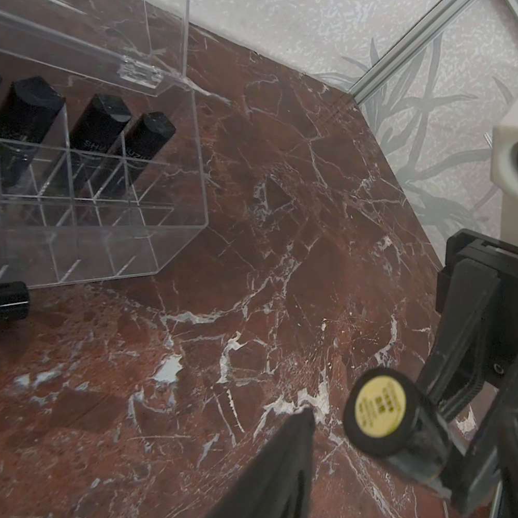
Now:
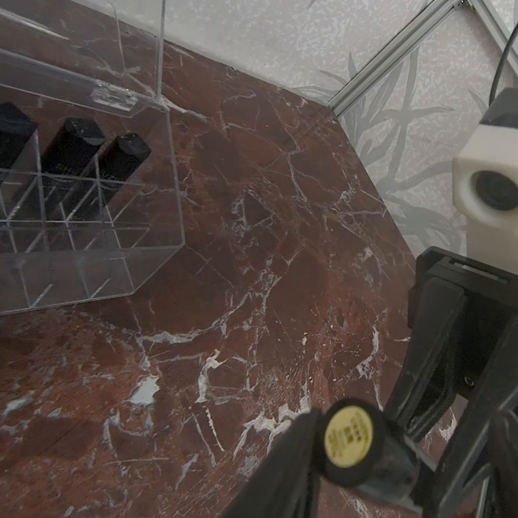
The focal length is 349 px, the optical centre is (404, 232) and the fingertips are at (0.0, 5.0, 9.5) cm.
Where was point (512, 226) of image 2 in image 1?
out of view
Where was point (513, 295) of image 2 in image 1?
out of view
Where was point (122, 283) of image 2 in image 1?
[147, 262]
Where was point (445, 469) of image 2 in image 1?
[477, 452]
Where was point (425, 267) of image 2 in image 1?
[456, 249]
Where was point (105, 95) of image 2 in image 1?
[132, 72]
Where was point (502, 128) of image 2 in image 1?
out of view
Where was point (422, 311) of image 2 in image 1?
[453, 292]
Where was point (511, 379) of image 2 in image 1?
out of view
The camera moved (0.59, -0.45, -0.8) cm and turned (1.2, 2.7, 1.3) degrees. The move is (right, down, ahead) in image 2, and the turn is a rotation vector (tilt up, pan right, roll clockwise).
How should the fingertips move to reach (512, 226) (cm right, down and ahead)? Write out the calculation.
In image 1: out of view, so can't triangulate
Depth ≈ 13.1 cm
Right of the camera = (x - centre x) * depth / focal length = (512 - 404) * 13.1 / 349 = 4.1 cm
Down from the camera = (y - centre y) * depth / focal length = (226 - 232) * 13.1 / 349 = -0.2 cm
From the fingertips = (right, down, depth) - fingertips = (4.1, -0.2, 13.1) - (0.0, 5.0, 9.5) = (4.1, -5.2, 3.6) cm
If I closed now, would that point be between the fingertips? no
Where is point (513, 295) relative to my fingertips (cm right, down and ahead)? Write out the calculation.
In image 1: out of view, so can't triangulate
Depth ≈ 16.4 cm
Right of the camera ≈ 5.1 cm
Down from the camera ≈ 2.8 cm
From the fingertips = (right, down, depth) - fingertips = (5.1, 2.8, 16.4) - (0.0, 5.0, 9.5) = (5.1, -2.2, 6.9) cm
If I closed now, would that point be between the fingertips? no
